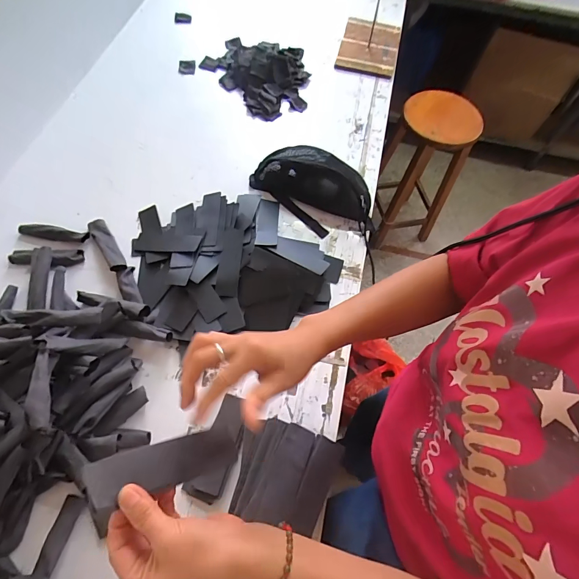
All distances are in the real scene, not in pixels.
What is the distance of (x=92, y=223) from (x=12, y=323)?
284 mm

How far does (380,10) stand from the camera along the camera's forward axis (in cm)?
115.6

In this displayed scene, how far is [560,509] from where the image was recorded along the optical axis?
21.1 cm

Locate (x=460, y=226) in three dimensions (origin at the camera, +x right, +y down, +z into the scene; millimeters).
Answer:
(969, -354, 2006)

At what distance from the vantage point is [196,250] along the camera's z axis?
2.447 feet

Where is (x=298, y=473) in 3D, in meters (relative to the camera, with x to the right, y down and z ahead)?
(0.015, 0.282, 0.545)

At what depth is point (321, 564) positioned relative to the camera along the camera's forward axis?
12.05 inches

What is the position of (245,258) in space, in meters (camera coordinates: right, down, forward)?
(-0.091, -0.064, 0.741)

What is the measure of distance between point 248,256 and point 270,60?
666 millimetres

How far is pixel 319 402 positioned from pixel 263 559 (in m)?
0.379

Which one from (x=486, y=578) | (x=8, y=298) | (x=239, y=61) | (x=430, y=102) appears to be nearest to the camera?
(x=486, y=578)

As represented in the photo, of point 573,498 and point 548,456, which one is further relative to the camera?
point 548,456

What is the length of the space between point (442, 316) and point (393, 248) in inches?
54.34

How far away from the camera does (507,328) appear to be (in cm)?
29.0

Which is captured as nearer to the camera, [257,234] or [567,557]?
[567,557]

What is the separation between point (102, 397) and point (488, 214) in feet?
7.005

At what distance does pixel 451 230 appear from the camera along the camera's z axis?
6.563 feet

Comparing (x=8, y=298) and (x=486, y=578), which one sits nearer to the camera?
(x=486, y=578)

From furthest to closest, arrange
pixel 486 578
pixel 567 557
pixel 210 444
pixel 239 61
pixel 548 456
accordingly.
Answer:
pixel 239 61
pixel 210 444
pixel 486 578
pixel 548 456
pixel 567 557

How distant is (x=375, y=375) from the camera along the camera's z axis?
130.0cm

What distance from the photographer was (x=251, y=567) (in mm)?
283

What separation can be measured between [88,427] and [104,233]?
0.405 m

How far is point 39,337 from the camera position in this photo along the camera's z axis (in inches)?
22.34
